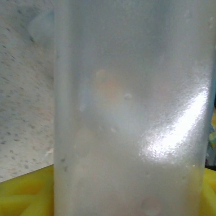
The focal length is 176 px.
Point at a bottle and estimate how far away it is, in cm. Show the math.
Position in the image: (135, 112)
Edge pixels: (55, 107), (212, 108)
Size in pixels = sqrt((212 - 55)**2 + (108 - 107)**2) = 157 px
Real size ~ 5.3 cm
Distance from the camera = focal length * real size / size in pixels = 176 * 5.3 / 157 = 5.9 cm
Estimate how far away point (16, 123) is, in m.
0.188
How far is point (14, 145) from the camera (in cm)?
18.2
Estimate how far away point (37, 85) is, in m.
0.211
